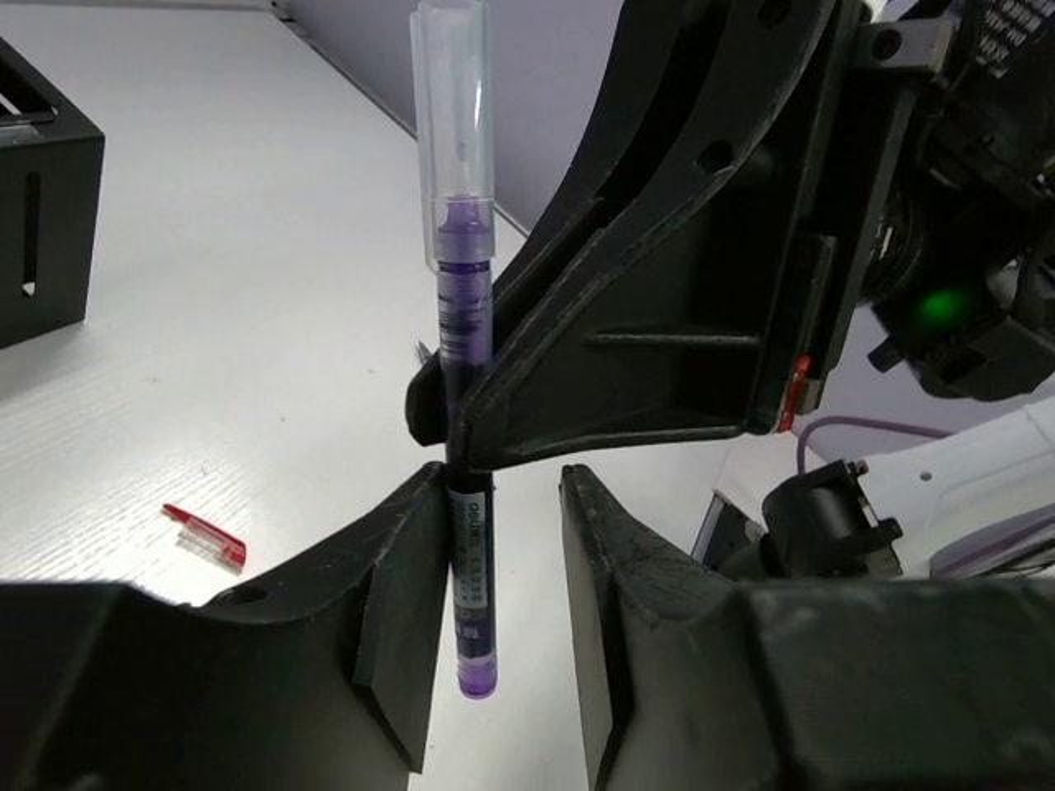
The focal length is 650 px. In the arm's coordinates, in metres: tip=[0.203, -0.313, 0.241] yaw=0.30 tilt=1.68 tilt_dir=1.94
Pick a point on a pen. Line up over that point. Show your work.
Pen: at (449, 28)
Where the gripper would land: (507, 474)
Gap right in the image ≈ -0.050 m
Gap up in the image ≈ 0.019 m
Image right, in the arm's axes = (cos(yaw), sin(yaw)) = (cos(0.30), sin(0.30)) = (0.955, 0.296)
Image up, in the arm's axes = (-sin(yaw), cos(yaw)) = (-0.296, 0.955)
Move = gap right · image right + gap up · image up = -0.050 · (0.955, 0.296) + 0.019 · (-0.296, 0.955) = (-0.053, 0.003) m
Goal = tip + move = (0.203, -0.313) + (-0.053, 0.003) = (0.150, -0.310) m
Distance to move = √((-0.053)² + 0.003²) = 0.053 m
Lined up before moving (within 0.02 m)? 0.053 ≥ 0.02, so no
